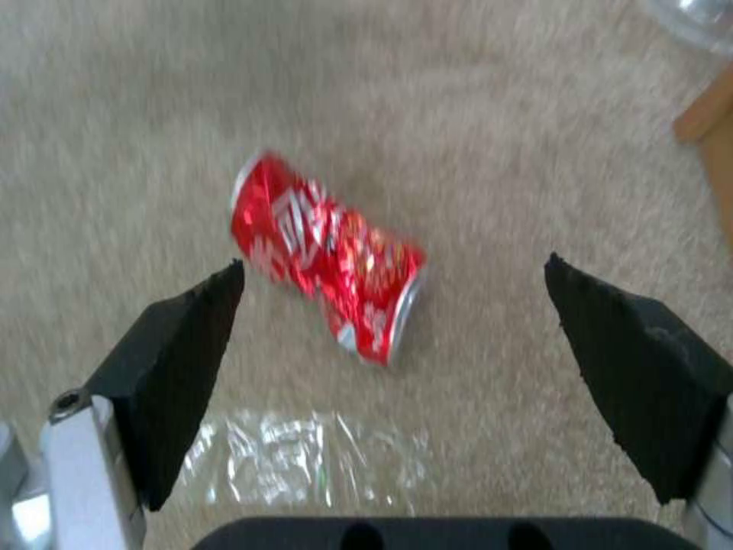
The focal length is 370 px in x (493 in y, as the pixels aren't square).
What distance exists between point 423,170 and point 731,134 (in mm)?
207

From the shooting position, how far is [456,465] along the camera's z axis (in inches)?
9.33

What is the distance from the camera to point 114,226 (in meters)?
0.287

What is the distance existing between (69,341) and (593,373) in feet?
1.057

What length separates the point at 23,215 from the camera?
0.292 m

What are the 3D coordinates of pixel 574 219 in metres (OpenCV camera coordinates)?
(0.155, -0.031, 0.274)

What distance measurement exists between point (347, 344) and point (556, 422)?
0.141m

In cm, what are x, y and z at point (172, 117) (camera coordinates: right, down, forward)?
(-16.0, -9.8, 30.9)

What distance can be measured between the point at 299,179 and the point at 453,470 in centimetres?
17.7

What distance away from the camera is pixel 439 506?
0.760 feet

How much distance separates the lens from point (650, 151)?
0.283 m

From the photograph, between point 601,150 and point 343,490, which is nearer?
point 343,490

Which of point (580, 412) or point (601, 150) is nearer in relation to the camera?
point (580, 412)

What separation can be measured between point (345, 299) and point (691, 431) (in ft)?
0.577

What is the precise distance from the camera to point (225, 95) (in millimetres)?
312

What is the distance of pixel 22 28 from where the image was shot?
0.333 m

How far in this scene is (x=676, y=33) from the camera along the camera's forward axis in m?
0.301

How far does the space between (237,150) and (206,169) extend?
0.089 feet

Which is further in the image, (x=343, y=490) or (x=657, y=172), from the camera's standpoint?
(x=657, y=172)

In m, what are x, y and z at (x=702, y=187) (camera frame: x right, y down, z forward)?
(0.249, -0.048, 0.273)

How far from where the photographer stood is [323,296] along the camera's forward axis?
231mm
